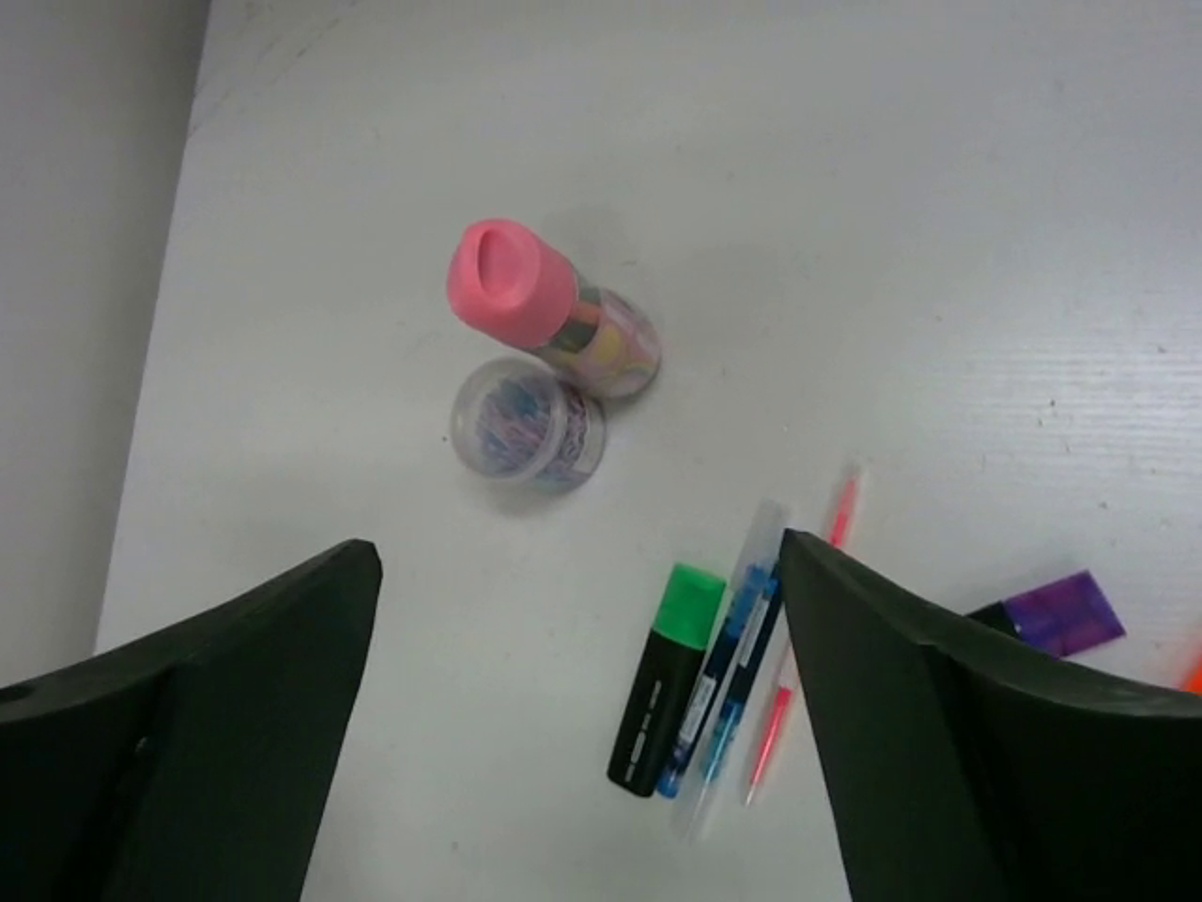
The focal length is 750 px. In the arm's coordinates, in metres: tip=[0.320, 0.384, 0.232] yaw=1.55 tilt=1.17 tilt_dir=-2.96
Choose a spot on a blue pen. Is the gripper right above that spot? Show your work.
Blue pen: at (733, 668)
Spot straight below the gripper: (799, 601)
Offset right in the image ≈ -0.029 m
Offset up in the image ≈ -0.028 m
Image right, in the arm's axes = (cos(yaw), sin(yaw)) = (cos(1.55), sin(1.55)) = (0.021, 1.000)
Image up, in the arm's axes = (-sin(yaw), cos(yaw)) = (-1.000, 0.021)
Move = offset right * image right + offset up * image up = -0.029 * (0.021, 1.000) + (-0.028) * (-1.000, 0.021) = (0.027, -0.030) m
Goal = tip + move = (0.320, 0.384) + (0.027, -0.030) = (0.347, 0.354) m
Length of the move = sqrt(0.027^2 + (-0.030)^2) = 0.040 m
Lined up (within 0.02 m)? 0.040 >= 0.02, so no
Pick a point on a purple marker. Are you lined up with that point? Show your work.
Purple marker: at (1052, 613)
Spot straight below the gripper: (799, 601)
Offset right in the image ≈ 0.095 m
Offset up in the image ≈ -0.009 m
Image right, in the arm's axes = (cos(yaw), sin(yaw)) = (cos(1.55), sin(1.55)) = (0.021, 1.000)
Image up, in the arm's axes = (-sin(yaw), cos(yaw)) = (-1.000, 0.021)
Move = offset right * image right + offset up * image up = 0.095 * (0.021, 1.000) + (-0.009) * (-1.000, 0.021) = (0.011, 0.095) m
Goal = tip + move = (0.320, 0.384) + (0.011, 0.095) = (0.331, 0.479) m
Length of the move = sqrt(0.011^2 + 0.095^2) = 0.096 m
Lined up (within 0.02 m)? 0.096 >= 0.02, so no
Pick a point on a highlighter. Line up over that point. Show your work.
Highlighter: at (667, 677)
Spot straight below the gripper: (799, 601)
Offset right in the image ≈ -0.057 m
Offset up in the image ≈ -0.032 m
Image right, in the arm's axes = (cos(yaw), sin(yaw)) = (cos(1.55), sin(1.55)) = (0.021, 1.000)
Image up, in the arm's axes = (-sin(yaw), cos(yaw)) = (-1.000, 0.021)
Move = offset right * image right + offset up * image up = -0.057 * (0.021, 1.000) + (-0.032) * (-1.000, 0.021) = (0.031, -0.058) m
Goal = tip + move = (0.320, 0.384) + (0.031, -0.058) = (0.351, 0.326) m
Length of the move = sqrt(0.031^2 + (-0.058)^2) = 0.066 m
Lined up to begin with (within 0.02 m)? 0.066 >= 0.02, so no
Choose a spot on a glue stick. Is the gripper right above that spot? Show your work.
Glue stick: at (554, 316)
Spot straight below the gripper: (799, 601)
Offset right in the image ≈ -0.061 m
Offset up in the image ≈ 0.103 m
Image right, in the arm's axes = (cos(yaw), sin(yaw)) = (cos(1.55), sin(1.55)) = (0.021, 1.000)
Image up, in the arm's axes = (-sin(yaw), cos(yaw)) = (-1.000, 0.021)
Move = offset right * image right + offset up * image up = -0.061 * (0.021, 1.000) + 0.103 * (-1.000, 0.021) = (-0.104, -0.059) m
Goal = tip + move = (0.320, 0.384) + (-0.104, -0.059) = (0.216, 0.325) m
Length of the move = sqrt((-0.104)^2 + (-0.059)^2) = 0.120 m
Lined up (within 0.02 m)? 0.120 >= 0.02, so no
